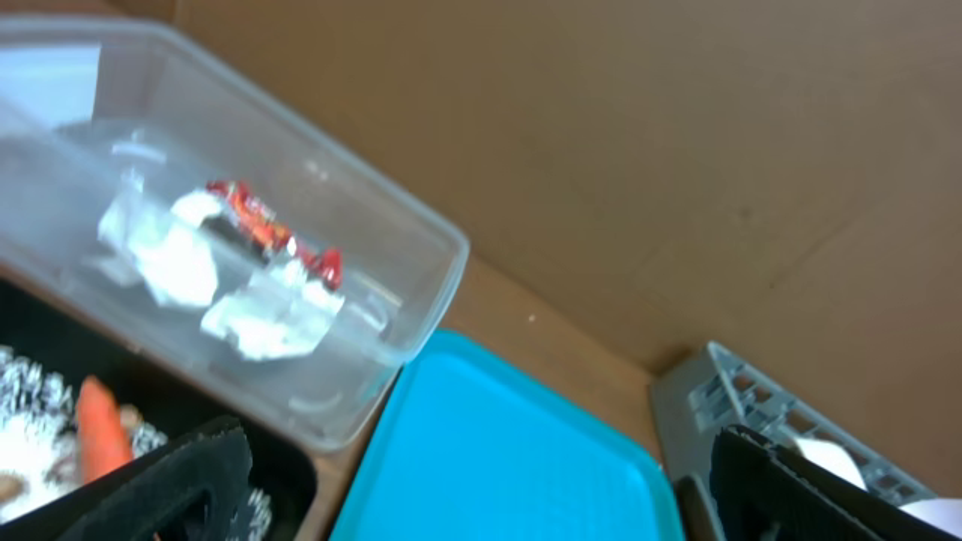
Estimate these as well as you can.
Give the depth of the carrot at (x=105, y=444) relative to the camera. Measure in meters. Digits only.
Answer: 0.231
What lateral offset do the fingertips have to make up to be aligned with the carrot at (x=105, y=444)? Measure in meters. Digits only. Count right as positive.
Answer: -0.180
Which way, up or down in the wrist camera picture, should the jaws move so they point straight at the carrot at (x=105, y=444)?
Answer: down
